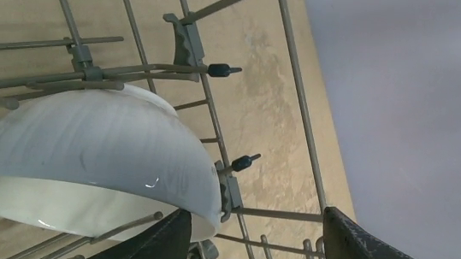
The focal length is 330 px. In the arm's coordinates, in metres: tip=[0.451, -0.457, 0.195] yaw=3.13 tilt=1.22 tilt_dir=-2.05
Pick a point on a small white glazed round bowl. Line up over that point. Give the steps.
Small white glazed round bowl: at (93, 160)
Spot straight below the gripper: (210, 213)
Error right in the picture ~ -0.059 m
Error up in the picture ~ 0.020 m
Picture right, in the arm's axes = (cos(yaw), sin(yaw)) = (cos(3.13), sin(3.13)) = (-1.000, 0.012)
Picture up, in the arm's axes = (-sin(yaw), cos(yaw)) = (-0.012, -1.000)
Move = error right * picture right + error up * picture up = -0.059 * (-1.000, 0.012) + 0.020 * (-0.012, -1.000) = (0.059, -0.021) m
New position = tip + move = (0.451, -0.457) + (0.059, -0.021) = (0.510, -0.478) m
Length of the move = sqrt(0.059**2 + (-0.021)**2) = 0.063 m
Lined up already (within 0.02 m)? 0.063 >= 0.02, so no
